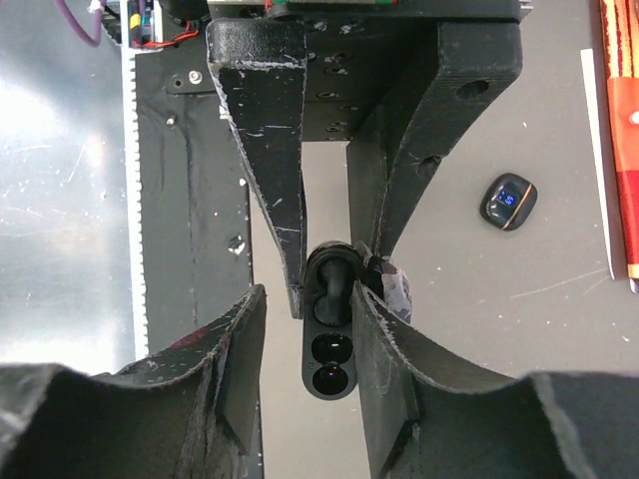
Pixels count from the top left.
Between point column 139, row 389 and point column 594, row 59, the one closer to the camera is point column 139, row 389.
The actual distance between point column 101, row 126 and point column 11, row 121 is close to 10.1 cm.
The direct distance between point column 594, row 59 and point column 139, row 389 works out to 49.6 cm.
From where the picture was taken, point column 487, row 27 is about 9.0 cm away.
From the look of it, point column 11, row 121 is 41.8 cm from the camera.
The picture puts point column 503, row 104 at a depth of 39.3 cm.
